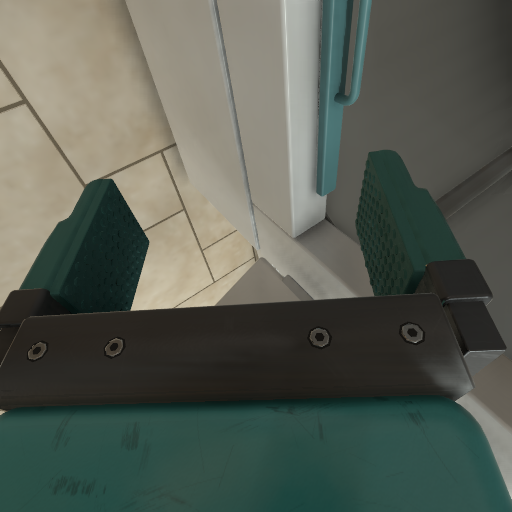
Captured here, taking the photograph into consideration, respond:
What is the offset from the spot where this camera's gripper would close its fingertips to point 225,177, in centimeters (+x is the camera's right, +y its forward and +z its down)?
(-4.2, 35.9, -10.1)

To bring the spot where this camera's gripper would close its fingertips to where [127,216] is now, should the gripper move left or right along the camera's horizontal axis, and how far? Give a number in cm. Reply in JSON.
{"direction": "left", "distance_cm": 4.7}

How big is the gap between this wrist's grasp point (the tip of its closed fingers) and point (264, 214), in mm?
316

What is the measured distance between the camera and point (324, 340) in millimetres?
62

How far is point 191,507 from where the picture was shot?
0.156 feet

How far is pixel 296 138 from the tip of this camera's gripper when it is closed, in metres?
0.196

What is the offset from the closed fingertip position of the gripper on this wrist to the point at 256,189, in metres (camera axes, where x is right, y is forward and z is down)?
(0.006, 0.288, -0.067)

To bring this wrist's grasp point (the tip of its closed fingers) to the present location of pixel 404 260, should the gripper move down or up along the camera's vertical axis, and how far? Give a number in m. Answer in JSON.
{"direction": "down", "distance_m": 0.023}

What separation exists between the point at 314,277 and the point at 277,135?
18.9cm

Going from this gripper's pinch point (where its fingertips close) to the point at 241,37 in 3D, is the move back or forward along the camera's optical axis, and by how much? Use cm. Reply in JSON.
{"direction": "forward", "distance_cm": 14.2}

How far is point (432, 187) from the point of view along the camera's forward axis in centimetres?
47.3

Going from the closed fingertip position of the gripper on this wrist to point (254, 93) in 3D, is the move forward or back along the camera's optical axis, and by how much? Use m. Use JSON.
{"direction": "forward", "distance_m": 0.172}

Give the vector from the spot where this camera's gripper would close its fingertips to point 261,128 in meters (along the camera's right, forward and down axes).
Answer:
(0.011, 0.195, -0.110)

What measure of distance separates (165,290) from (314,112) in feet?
2.441

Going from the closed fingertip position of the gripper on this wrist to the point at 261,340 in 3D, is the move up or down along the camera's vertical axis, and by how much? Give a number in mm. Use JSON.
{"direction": "down", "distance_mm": 39}

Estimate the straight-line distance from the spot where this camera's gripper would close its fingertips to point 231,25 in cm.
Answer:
23.3

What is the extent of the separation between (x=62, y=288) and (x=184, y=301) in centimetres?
94.3

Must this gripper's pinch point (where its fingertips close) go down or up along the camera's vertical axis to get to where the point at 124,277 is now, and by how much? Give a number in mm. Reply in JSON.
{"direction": "down", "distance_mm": 30}

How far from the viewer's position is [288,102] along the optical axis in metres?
0.268

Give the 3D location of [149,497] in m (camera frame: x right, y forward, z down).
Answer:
(-0.017, 0.049, 0.038)
